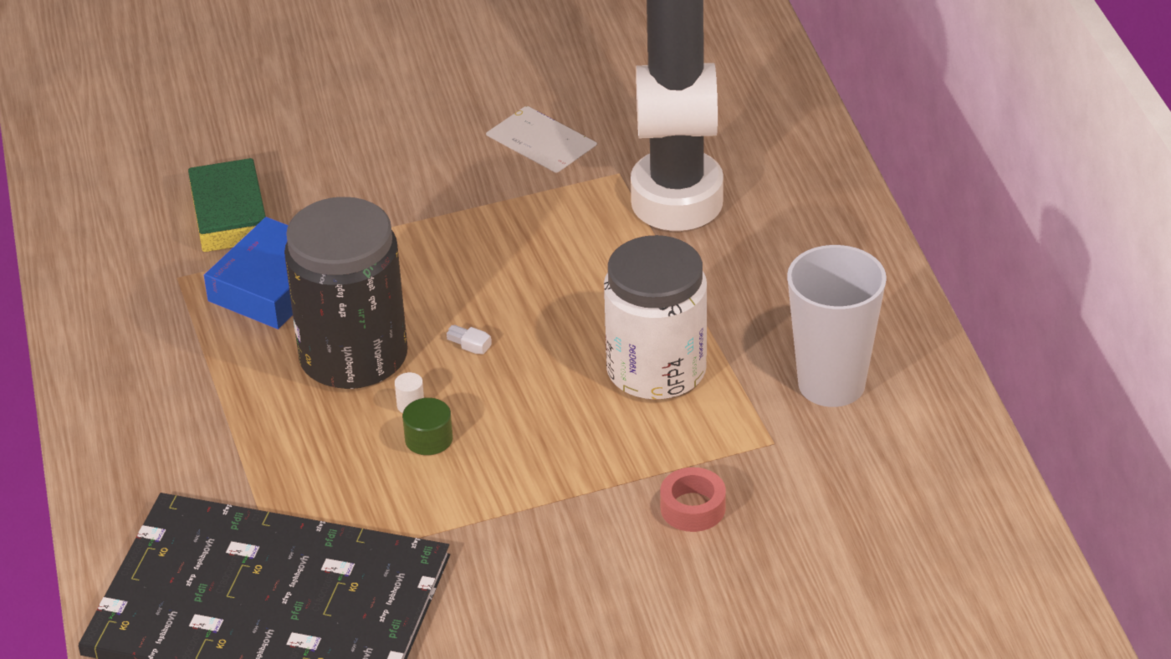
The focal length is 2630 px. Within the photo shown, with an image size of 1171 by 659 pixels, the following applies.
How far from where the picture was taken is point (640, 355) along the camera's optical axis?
79.40 inches

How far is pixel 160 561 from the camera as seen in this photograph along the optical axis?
1.924 m

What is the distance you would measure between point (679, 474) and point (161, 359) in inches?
17.36

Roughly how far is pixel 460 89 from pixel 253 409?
43.9 centimetres

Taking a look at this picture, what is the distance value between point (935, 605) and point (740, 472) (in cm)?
19.2

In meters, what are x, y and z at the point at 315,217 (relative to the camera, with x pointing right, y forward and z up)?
(-0.207, 2.021, 0.086)

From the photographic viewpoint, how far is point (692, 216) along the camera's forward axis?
7.193ft

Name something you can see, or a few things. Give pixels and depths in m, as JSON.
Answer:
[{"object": "cup", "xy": [834, 320], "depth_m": 1.970}, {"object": "cylinder", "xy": [427, 426], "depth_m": 1.998}]

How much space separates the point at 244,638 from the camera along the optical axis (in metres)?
1.865

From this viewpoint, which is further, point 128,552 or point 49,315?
point 49,315

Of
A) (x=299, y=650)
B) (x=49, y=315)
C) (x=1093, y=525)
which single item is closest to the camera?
(x=299, y=650)

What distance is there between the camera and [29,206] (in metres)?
2.256

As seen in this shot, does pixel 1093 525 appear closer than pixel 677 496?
No

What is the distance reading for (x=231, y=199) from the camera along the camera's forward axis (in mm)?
2214

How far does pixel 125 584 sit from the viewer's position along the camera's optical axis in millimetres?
1908

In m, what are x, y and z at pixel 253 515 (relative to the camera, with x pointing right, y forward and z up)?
(-0.246, 1.956, -0.138)

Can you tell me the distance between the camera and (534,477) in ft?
6.539

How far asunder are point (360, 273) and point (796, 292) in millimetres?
330
